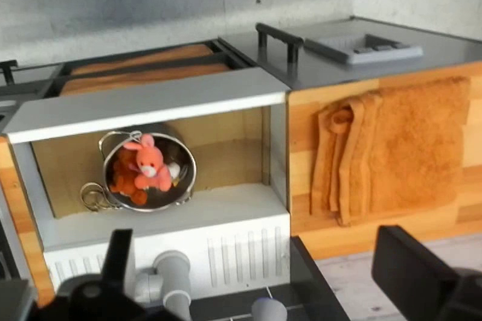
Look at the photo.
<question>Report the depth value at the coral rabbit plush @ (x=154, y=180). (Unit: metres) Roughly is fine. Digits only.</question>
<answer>0.58</answer>
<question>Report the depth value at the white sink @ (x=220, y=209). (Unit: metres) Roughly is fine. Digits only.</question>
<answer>0.62</answer>
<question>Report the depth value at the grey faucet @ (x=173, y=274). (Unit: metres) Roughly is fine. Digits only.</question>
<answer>0.55</answer>
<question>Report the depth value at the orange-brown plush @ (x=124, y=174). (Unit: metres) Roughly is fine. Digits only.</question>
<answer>0.59</answer>
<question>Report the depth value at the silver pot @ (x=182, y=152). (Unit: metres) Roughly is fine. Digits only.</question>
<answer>0.59</answer>
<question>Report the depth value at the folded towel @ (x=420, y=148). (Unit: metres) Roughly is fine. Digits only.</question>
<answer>0.54</answer>
